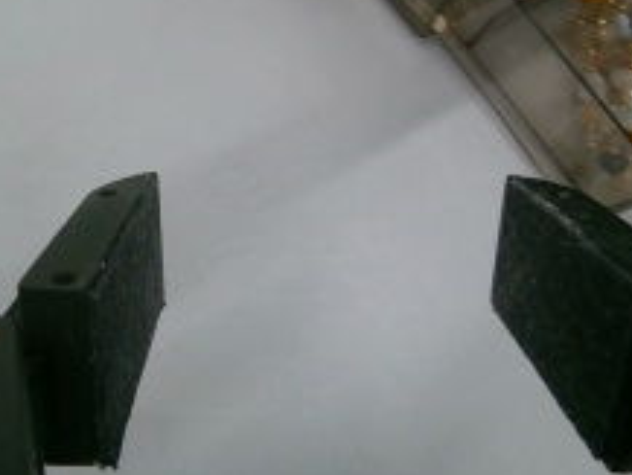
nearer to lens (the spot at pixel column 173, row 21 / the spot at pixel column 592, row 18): The spot at pixel column 173, row 21.
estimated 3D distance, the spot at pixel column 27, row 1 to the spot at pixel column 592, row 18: 18.1 centimetres.
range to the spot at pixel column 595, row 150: 18.3 centimetres.
